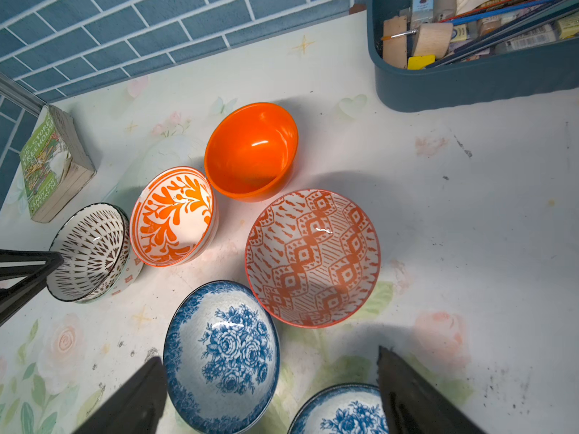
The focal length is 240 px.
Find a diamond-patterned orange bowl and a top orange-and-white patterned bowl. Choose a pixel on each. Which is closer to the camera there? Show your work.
Diamond-patterned orange bowl: pixel (312, 245), depth ≈ 26.2 cm
Top orange-and-white patterned bowl: pixel (174, 220), depth ≈ 32.2 cm
Comparison: 26.2 < 32.2
Closer: diamond-patterned orange bowl
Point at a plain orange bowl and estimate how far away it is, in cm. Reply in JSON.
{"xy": [254, 140], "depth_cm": 31.2}
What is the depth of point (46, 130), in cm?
49.7
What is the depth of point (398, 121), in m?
0.283
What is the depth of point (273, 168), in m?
0.309
